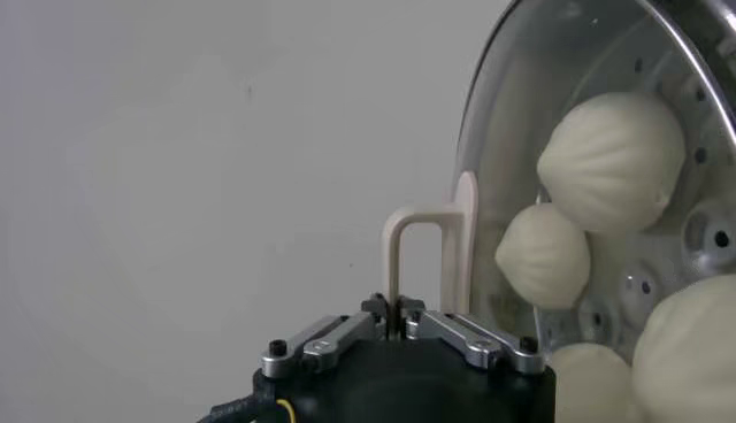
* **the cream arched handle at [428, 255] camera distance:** 51.2 cm.
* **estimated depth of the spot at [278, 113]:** 48.2 cm.
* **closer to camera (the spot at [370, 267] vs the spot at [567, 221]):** The spot at [567, 221].
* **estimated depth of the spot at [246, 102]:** 48.1 cm.
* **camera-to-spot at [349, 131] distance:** 48.7 cm.
